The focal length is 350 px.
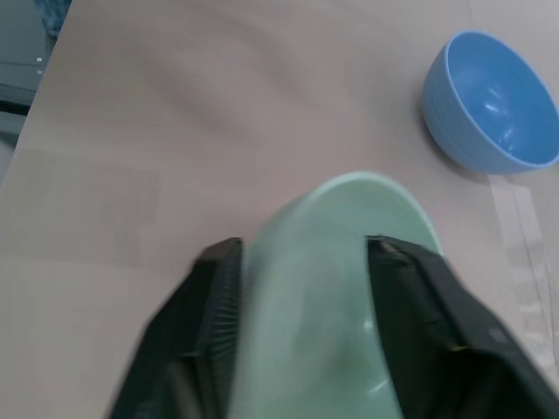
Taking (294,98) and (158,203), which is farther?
(294,98)

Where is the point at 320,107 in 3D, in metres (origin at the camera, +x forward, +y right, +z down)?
(0.266, 0.035, -0.079)

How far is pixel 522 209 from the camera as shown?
33.4cm

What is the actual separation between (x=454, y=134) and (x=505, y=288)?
141mm

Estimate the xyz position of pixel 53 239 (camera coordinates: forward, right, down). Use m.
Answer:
(0.169, -0.110, 0.015)

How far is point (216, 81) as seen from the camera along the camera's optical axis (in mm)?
233

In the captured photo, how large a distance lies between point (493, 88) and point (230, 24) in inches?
9.90

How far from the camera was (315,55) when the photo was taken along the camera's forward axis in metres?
0.282

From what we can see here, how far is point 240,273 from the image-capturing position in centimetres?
9.0

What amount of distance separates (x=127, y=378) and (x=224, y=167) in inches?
6.52

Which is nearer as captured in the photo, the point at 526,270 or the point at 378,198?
the point at 378,198

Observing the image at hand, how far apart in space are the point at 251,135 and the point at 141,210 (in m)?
0.088

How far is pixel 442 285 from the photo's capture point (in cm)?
6.6

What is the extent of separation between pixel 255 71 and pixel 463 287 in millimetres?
223

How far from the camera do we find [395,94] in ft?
1.009

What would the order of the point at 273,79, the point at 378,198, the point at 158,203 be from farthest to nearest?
the point at 273,79
the point at 158,203
the point at 378,198

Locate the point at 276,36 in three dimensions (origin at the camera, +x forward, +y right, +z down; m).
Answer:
(0.269, 0.001, -0.137)

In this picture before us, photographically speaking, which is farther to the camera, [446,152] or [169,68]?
[446,152]

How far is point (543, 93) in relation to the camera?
0.310m

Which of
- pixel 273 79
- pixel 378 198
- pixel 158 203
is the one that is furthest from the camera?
pixel 273 79

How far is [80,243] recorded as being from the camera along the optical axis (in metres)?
0.174

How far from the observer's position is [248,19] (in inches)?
10.33

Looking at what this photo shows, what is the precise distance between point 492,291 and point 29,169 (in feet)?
1.111
